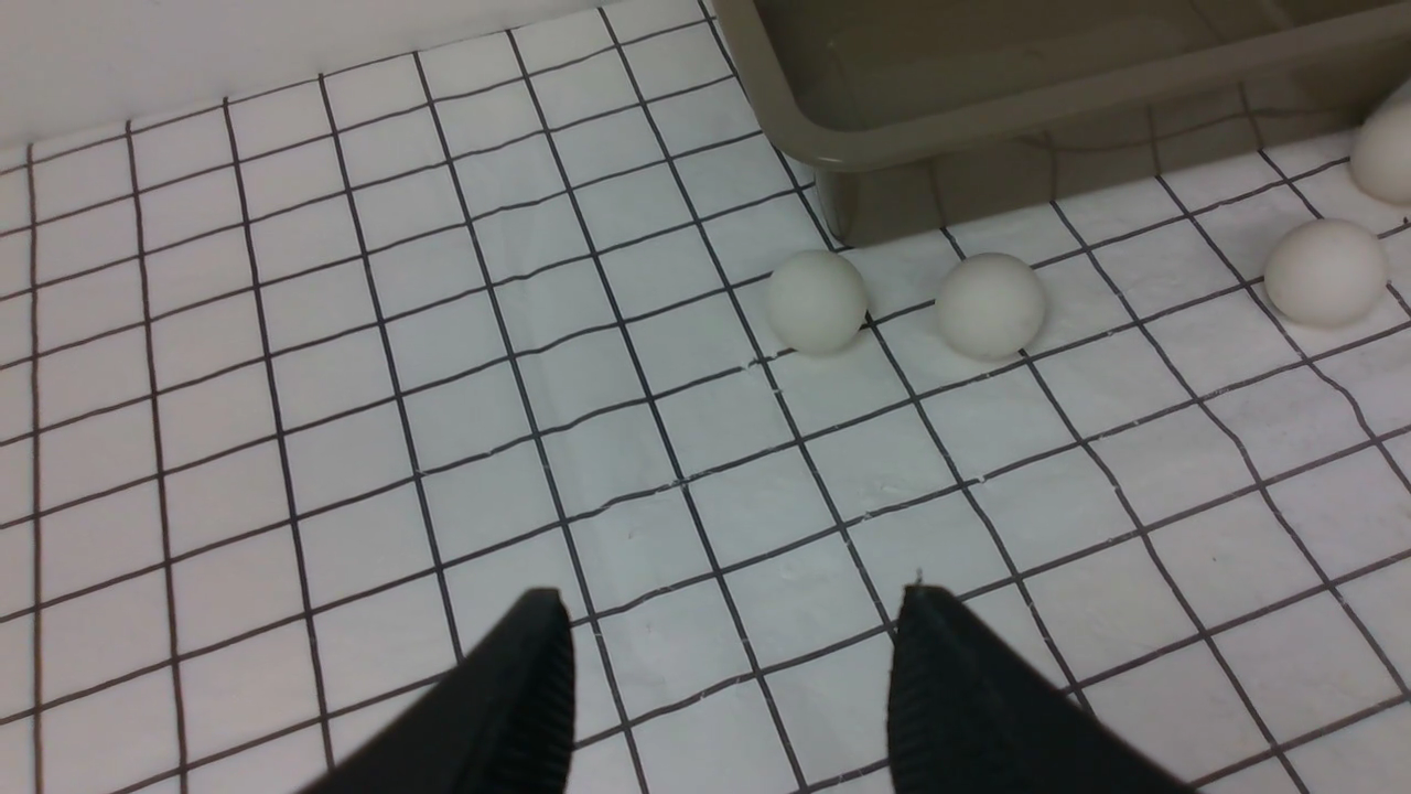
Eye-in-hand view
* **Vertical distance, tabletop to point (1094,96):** 9 centimetres.
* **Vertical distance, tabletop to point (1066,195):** 0 centimetres.
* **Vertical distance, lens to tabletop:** 34 centimetres.
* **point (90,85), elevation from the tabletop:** 2 centimetres.
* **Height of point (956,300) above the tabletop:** 3 centimetres.
